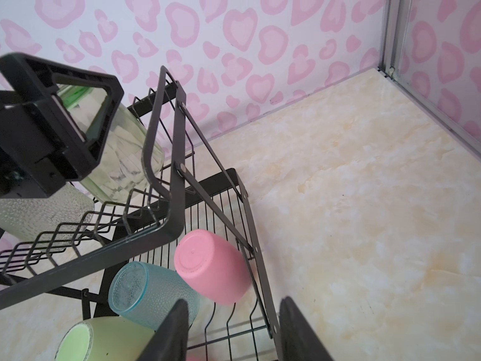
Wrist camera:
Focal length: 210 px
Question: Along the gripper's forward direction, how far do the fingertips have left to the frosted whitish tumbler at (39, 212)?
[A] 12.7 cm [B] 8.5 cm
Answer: [A] 12.7 cm

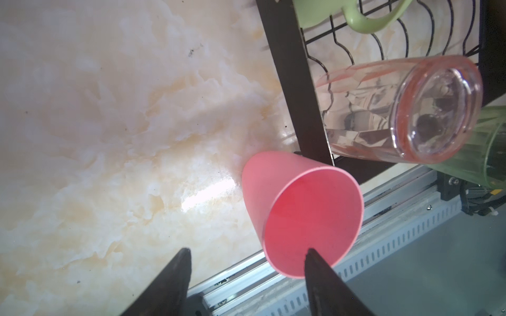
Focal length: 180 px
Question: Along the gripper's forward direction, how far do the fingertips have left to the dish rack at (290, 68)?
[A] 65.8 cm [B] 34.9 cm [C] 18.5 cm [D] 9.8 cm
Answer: [D] 9.8 cm

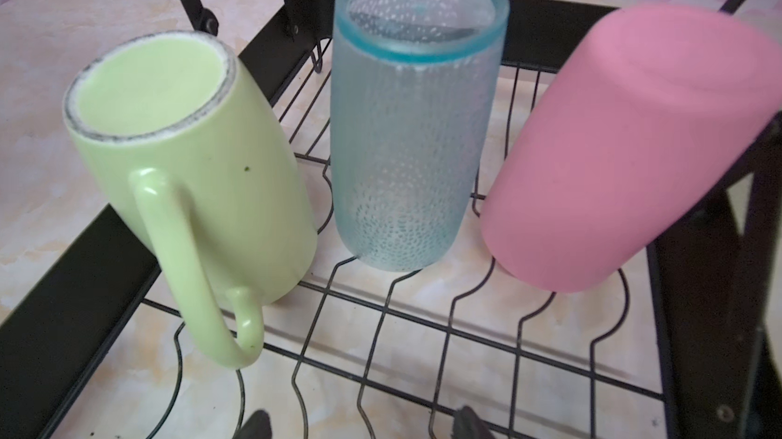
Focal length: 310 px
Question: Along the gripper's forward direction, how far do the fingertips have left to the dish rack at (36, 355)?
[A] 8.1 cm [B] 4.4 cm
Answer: [B] 4.4 cm

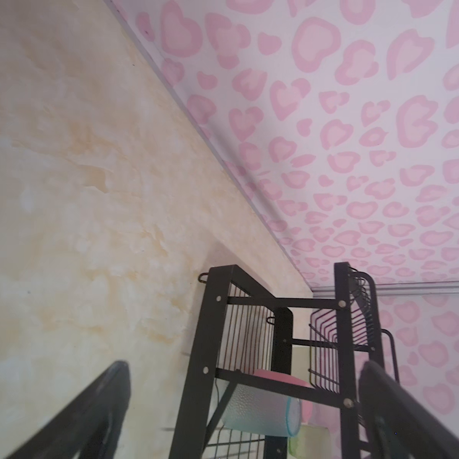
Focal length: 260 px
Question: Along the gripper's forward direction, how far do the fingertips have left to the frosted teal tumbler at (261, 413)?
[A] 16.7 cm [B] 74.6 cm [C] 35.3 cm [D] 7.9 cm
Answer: [A] 16.7 cm

